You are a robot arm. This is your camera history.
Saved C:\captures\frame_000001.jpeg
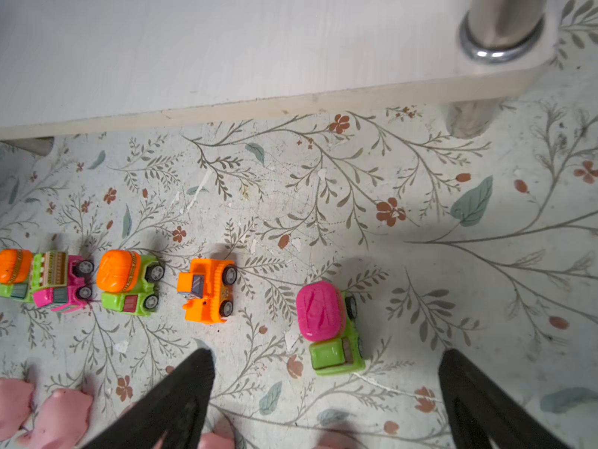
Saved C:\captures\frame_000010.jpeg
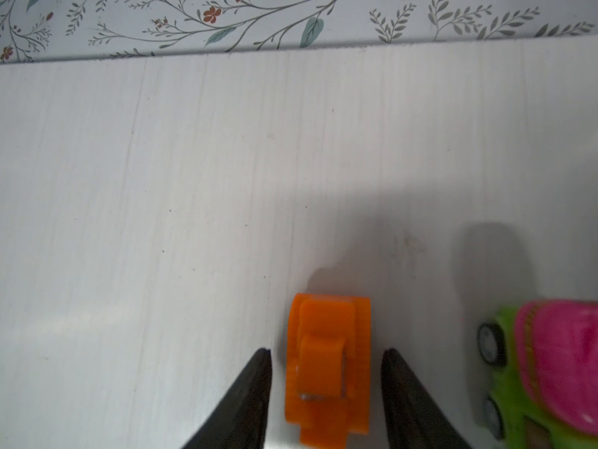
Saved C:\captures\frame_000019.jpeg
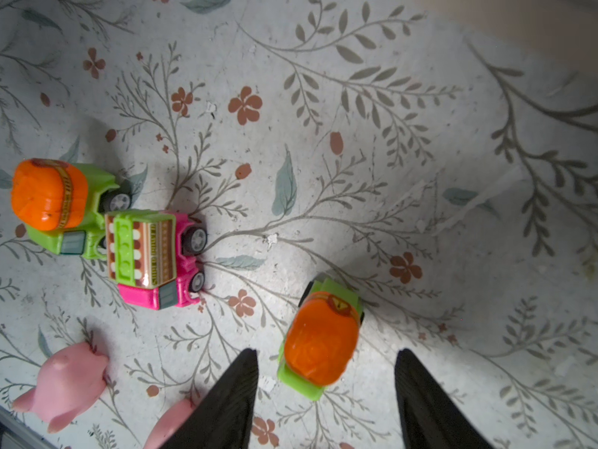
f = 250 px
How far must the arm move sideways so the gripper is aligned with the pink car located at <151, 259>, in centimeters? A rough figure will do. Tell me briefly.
From here, 7 cm to the left.
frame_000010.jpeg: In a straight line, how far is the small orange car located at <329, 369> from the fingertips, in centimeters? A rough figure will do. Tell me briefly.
Close to 3 cm.
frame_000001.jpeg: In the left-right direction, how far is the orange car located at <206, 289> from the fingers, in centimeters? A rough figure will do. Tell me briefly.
Approximately 8 cm to the left.
